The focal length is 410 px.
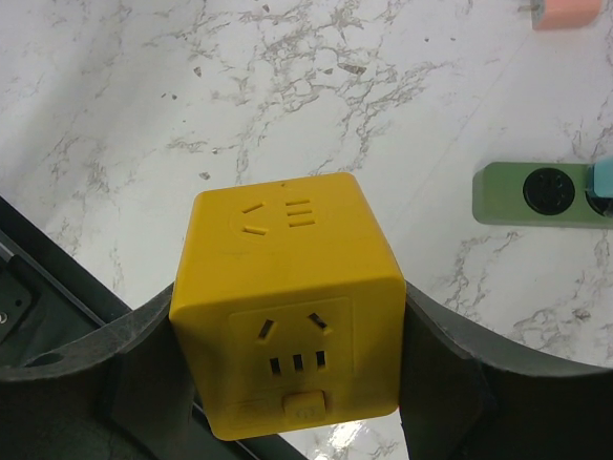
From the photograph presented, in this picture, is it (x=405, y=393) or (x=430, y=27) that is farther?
(x=430, y=27)

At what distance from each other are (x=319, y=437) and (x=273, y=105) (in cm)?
29.4

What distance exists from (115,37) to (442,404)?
1.498ft

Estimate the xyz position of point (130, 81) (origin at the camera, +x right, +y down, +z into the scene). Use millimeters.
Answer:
(-175, -148, 402)

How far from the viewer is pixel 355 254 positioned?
4.24 inches

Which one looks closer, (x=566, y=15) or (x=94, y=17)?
(x=566, y=15)

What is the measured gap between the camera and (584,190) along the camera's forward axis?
310 mm

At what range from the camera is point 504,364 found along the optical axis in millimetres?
67

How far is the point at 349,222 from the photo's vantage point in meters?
0.121

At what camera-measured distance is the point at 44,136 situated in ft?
1.338

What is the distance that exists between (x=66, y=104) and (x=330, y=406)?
42.2cm

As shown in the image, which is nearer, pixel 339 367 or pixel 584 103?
pixel 339 367

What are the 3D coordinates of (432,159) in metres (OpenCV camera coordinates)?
(0.109, -0.061, 0.356)

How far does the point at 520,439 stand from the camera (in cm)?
5.9

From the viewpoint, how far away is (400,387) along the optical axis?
12.3 cm

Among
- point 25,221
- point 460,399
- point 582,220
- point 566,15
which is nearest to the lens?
point 460,399

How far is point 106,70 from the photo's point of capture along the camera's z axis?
40.7cm

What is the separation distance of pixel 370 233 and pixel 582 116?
0.328 metres

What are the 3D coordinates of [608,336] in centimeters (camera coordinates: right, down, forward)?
(23.7, 8.4, 32.3)

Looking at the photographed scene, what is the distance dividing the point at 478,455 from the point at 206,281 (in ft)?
0.225

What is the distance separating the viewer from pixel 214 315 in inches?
3.91

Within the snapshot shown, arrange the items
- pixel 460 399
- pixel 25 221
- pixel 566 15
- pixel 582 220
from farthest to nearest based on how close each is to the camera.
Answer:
1. pixel 25 221
2. pixel 566 15
3. pixel 582 220
4. pixel 460 399

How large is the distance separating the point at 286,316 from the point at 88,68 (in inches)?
16.54
